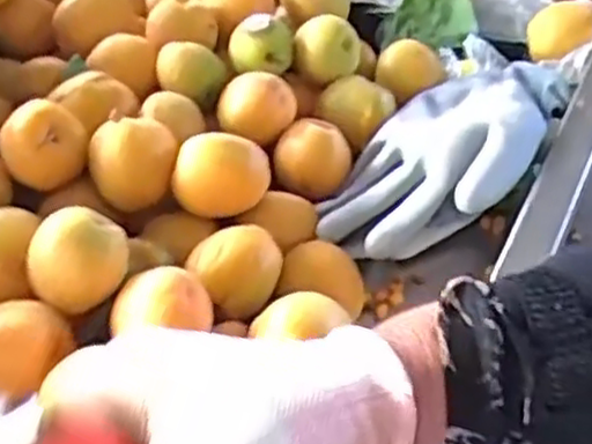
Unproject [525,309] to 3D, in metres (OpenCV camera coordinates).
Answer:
(0.082, 0.031, 0.289)

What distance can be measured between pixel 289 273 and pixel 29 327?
0.468 ft

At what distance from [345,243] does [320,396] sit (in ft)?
0.789

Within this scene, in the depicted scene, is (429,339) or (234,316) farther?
(234,316)

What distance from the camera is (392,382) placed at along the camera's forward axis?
0.267 meters

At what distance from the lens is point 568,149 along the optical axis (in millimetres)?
484

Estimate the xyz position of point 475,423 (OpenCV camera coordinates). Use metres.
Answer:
(0.062, 0.070, 0.279)

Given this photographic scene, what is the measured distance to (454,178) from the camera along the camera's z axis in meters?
0.487

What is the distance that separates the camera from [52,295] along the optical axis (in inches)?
16.13

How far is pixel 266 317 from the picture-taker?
0.424 meters

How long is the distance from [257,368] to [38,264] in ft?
0.602

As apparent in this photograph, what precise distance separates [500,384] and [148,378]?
0.116 metres

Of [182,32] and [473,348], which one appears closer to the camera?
[473,348]

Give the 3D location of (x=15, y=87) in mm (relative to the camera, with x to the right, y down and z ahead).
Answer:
(-181, -87, 536)

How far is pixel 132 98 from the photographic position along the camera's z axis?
51.1cm

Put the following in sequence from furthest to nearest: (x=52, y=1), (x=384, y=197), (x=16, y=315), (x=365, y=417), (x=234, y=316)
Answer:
1. (x=52, y=1)
2. (x=384, y=197)
3. (x=234, y=316)
4. (x=16, y=315)
5. (x=365, y=417)

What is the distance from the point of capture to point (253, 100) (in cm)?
51.2

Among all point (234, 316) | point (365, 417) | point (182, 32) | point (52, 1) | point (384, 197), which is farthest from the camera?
point (52, 1)

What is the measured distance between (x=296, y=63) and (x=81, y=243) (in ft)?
0.730

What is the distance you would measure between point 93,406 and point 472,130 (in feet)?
1.034

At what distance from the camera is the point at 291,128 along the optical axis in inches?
20.53

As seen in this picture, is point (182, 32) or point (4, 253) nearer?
point (4, 253)

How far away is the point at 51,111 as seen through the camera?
45.7cm
